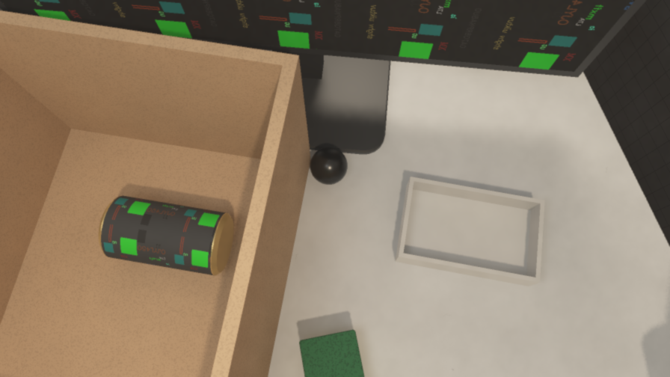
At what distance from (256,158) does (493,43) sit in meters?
0.288

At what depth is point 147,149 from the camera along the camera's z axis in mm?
599

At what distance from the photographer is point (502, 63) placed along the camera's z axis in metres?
0.535

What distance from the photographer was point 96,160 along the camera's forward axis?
59.5 cm

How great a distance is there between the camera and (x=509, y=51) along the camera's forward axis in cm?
51.2

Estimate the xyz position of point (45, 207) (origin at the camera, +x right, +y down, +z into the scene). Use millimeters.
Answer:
(-329, 22, 577)

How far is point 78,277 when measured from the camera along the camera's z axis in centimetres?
55.3

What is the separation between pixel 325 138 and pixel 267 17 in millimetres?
157

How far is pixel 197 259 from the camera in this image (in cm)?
50.3

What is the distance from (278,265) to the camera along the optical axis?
46.9 centimetres

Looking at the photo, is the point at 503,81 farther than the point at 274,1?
Yes

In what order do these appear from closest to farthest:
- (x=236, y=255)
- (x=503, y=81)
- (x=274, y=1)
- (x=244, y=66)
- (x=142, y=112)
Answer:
(x=244, y=66) < (x=274, y=1) < (x=142, y=112) < (x=236, y=255) < (x=503, y=81)

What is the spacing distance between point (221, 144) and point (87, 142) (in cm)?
16.8

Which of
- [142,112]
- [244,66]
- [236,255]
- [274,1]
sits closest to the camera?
[244,66]

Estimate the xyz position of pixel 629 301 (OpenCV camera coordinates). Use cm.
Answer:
(31.9, 12.2, 55.0)

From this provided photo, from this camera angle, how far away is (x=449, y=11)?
46.4 cm

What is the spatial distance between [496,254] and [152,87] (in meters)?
0.395

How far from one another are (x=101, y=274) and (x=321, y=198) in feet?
0.835

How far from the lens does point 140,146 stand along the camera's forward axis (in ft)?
1.970

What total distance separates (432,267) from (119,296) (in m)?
0.340

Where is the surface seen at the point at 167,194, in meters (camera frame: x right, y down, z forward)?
(-0.192, 0.007, 0.582)

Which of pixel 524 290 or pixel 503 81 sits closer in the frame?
pixel 524 290

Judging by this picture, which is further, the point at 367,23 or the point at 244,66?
the point at 367,23
